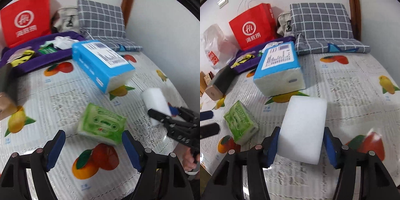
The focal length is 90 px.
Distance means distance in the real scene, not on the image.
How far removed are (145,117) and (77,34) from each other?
1.240ft

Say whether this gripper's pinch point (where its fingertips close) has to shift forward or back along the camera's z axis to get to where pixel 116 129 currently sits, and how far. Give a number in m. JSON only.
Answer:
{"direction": "forward", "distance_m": 0.020}

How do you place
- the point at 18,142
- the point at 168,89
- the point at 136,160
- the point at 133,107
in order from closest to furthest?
1. the point at 136,160
2. the point at 18,142
3. the point at 133,107
4. the point at 168,89

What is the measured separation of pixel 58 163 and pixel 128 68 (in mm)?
231

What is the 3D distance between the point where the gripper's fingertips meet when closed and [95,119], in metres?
0.024

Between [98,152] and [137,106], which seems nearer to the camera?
[98,152]

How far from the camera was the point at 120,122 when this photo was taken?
153mm

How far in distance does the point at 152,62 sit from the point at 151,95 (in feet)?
1.003

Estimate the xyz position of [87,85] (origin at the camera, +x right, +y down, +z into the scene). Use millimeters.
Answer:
(-29, -33, 218)

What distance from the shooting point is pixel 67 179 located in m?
0.105

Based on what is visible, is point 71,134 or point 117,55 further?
point 117,55

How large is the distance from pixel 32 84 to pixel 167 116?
30.5 centimetres

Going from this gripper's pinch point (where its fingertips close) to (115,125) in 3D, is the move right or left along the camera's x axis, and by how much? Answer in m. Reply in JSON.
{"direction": "right", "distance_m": 0.035}

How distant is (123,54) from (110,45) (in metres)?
0.065

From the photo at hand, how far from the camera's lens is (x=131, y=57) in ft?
1.127

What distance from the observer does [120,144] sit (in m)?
0.157

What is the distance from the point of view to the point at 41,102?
0.173m

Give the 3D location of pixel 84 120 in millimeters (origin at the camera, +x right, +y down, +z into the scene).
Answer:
(-23, 32, 141)

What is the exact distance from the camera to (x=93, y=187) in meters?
0.104

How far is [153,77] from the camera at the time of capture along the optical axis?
0.983ft

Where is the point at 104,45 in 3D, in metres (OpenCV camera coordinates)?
(0.014, -0.151, 0.232)

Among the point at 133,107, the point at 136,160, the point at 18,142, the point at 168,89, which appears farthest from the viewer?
the point at 168,89

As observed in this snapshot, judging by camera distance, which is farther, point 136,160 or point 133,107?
point 133,107

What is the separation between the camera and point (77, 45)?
21.0 cm

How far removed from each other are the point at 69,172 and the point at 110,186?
7.5 cm

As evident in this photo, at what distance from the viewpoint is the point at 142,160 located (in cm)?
6.2

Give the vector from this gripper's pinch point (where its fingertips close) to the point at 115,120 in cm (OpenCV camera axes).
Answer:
(3.5, -1.1, 2.4)
